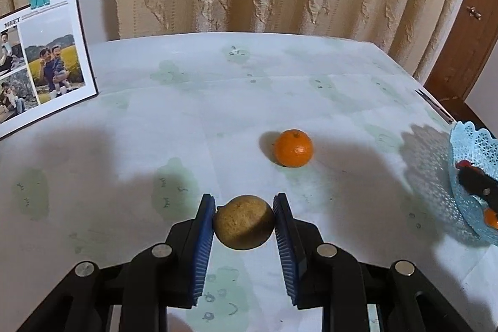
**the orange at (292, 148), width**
approx. 41 millimetres

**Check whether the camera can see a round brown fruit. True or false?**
true

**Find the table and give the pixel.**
(78, 194)

